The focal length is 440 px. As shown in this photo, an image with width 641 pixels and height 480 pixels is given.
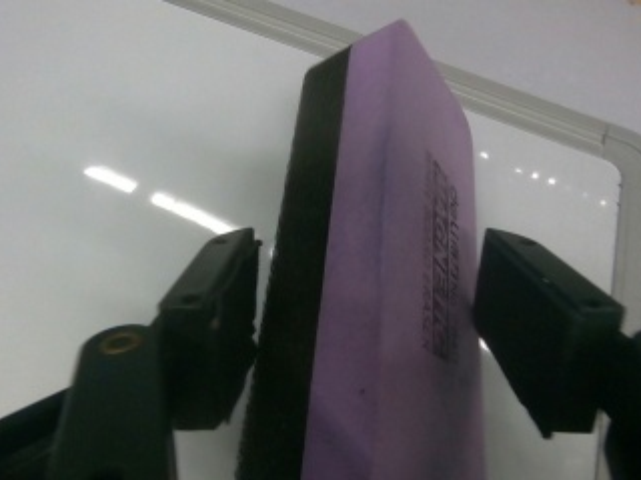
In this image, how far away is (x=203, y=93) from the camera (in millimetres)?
158

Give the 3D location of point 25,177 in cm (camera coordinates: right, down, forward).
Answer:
(-9.4, -2.0, 13.8)

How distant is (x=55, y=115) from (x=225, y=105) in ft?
0.19

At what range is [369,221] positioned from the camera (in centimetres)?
7.8

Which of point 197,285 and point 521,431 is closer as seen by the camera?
point 197,285

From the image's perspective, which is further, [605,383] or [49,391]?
[49,391]

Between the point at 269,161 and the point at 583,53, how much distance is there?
0.16 m

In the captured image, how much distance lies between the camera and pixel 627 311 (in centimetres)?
13.4

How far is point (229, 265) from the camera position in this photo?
8.2 cm

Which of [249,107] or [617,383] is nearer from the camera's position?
[617,383]

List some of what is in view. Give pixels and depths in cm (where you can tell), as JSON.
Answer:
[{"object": "purple whiteboard eraser", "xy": [401, 271]}, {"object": "pale desk", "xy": [601, 61], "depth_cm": 19.9}]

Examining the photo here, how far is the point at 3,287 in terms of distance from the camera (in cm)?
12.3

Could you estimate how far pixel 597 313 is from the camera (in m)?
0.07

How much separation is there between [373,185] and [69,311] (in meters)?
0.10

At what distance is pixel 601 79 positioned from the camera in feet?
0.64

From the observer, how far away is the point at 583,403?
0.233 ft

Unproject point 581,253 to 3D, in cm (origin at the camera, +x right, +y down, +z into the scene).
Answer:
(8.8, 0.4, 14.5)

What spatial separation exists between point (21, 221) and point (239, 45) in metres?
0.10
